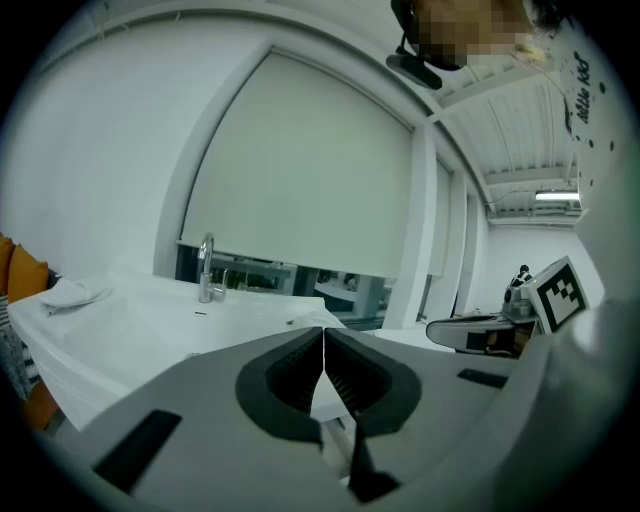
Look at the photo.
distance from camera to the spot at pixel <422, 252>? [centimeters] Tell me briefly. The depth of the spot at pixel <422, 252> is 112.9 centimeters.
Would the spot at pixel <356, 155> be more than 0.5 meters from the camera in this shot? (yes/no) Yes.
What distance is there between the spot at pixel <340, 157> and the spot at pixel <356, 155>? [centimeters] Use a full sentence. The distance of the spot at pixel <340, 157> from the spot at pixel <356, 155> is about 14.7 centimeters.
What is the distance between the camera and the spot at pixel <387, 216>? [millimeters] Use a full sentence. Measured from the camera, the spot at pixel <387, 216> is 1127 millimeters away.
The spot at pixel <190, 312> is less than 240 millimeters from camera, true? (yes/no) No.
